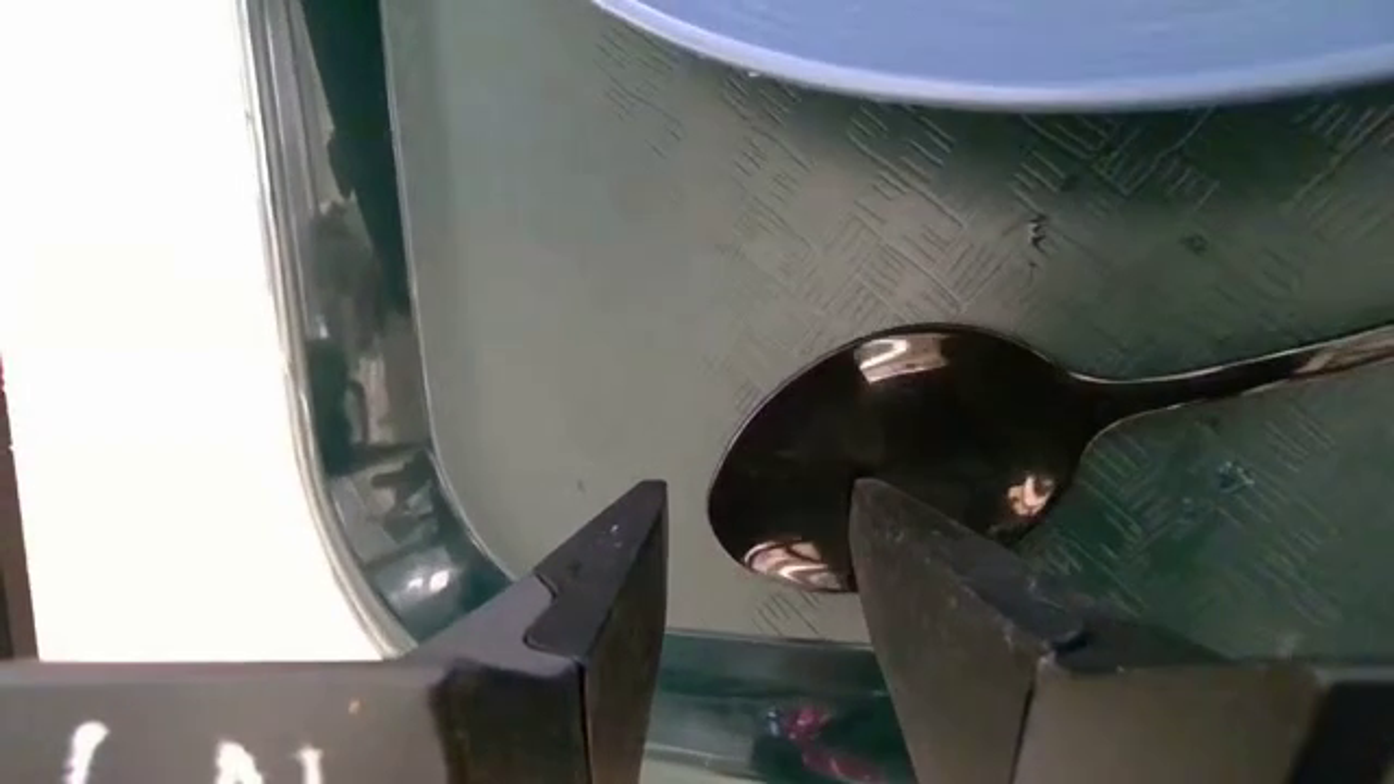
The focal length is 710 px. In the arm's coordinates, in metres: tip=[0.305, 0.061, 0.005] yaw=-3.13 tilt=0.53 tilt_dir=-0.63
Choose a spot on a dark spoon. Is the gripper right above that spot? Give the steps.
Dark spoon: pixel (957, 414)
Going straight down, the gripper lands at: (803, 501)
Error right in the image: about 0.026 m
Error up in the image: about 0.017 m
Image right, in the arm's axes = (cos(yaw), sin(yaw)) = (cos(-3.13), sin(-3.13)) = (-1.000, -0.012)
Image up, in the arm's axes = (-sin(yaw), cos(yaw)) = (0.012, -1.000)
Move = error right * image right + error up * image up = 0.026 * (-1.000, -0.012) + 0.017 * (0.012, -1.000) = (-0.026, -0.017) m
Goal = tip + move = (0.305, 0.061) + (-0.026, -0.017) = (0.279, 0.044) m
Length of the move = sqrt((-0.026)^2 + (-0.017)^2) = 0.031 m
Lined up (within 0.02 m)? 0.031 >= 0.02, so no
